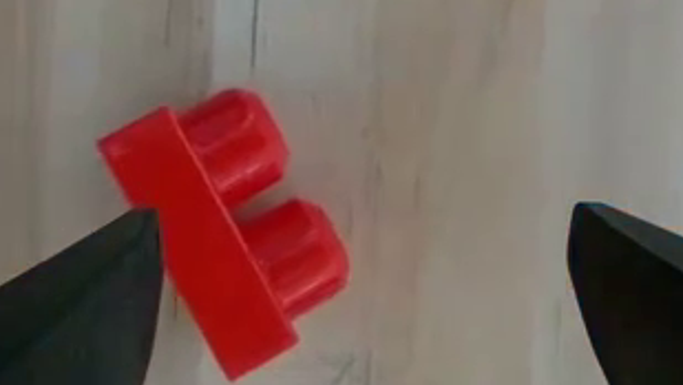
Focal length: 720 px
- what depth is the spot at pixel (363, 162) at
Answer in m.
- 0.195m.
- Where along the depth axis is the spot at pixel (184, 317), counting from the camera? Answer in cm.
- 19.7cm.
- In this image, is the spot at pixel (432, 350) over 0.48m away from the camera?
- No.
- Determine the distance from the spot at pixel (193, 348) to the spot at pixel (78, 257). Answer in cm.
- 11.7cm.
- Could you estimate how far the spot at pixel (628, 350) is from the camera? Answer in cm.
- 9.9cm.
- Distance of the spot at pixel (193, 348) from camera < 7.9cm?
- No.
